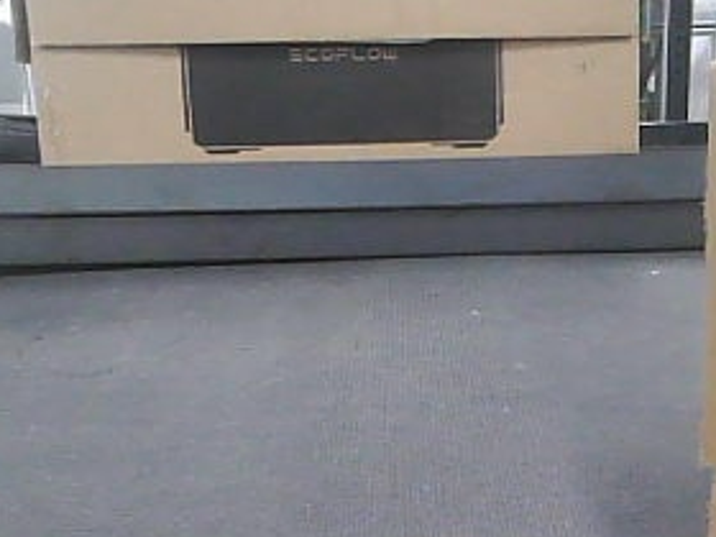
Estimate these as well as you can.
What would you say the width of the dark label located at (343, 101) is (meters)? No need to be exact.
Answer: The breadth of the dark label located at (343, 101) is about 0.08 meters.
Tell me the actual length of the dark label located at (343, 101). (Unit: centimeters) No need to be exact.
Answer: Measured along its longest side, the dark label located at (343, 101) is about 26 centimeters.
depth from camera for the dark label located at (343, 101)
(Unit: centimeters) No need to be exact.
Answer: From the lens, the dark label located at (343, 101) is about 104 centimeters away.
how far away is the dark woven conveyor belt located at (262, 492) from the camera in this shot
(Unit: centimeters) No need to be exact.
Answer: The camera sees the dark woven conveyor belt located at (262, 492) at a depth of 60 centimeters.
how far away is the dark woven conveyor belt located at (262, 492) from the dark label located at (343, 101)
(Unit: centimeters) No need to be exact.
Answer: A straight line from the dark label located at (343, 101) to the dark woven conveyor belt located at (262, 492) would be 54 centimeters long.
